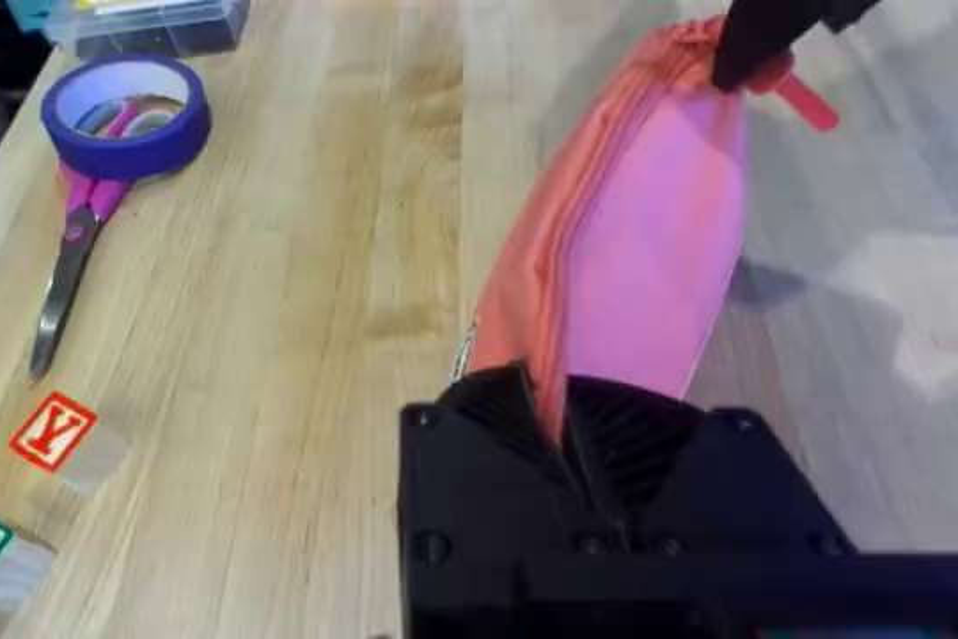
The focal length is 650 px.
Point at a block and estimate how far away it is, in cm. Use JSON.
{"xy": [62, 441], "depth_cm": 27.4}
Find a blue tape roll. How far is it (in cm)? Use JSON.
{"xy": [121, 77], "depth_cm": 42.5}
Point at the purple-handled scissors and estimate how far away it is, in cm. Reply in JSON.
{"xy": [94, 194], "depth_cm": 38.7}
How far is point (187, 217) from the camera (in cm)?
38.0
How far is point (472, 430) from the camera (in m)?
0.13
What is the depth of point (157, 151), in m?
0.38
